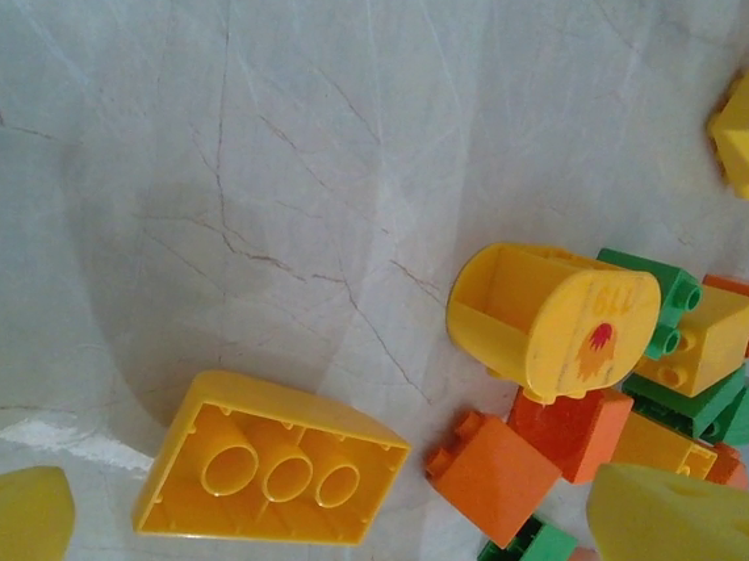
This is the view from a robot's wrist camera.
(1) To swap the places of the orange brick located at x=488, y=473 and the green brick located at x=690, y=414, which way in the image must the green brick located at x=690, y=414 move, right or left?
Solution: left
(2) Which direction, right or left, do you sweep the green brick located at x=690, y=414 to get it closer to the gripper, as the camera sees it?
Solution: left
